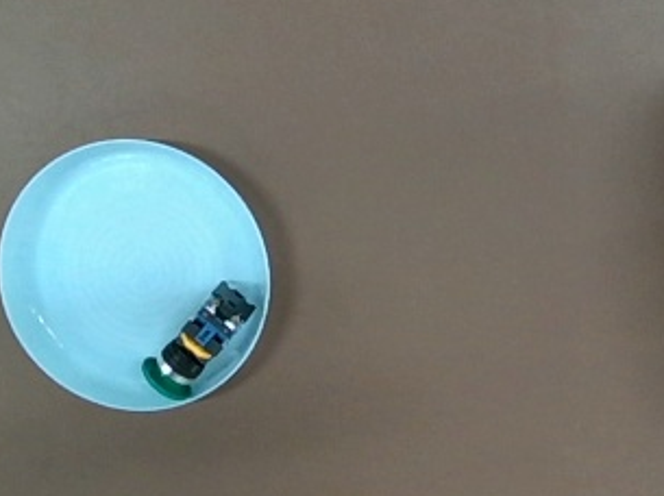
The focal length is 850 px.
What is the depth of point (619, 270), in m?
0.561
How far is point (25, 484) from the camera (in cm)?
60.9
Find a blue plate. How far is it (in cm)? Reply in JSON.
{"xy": [120, 238], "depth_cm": 57.5}
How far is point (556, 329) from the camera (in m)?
0.570
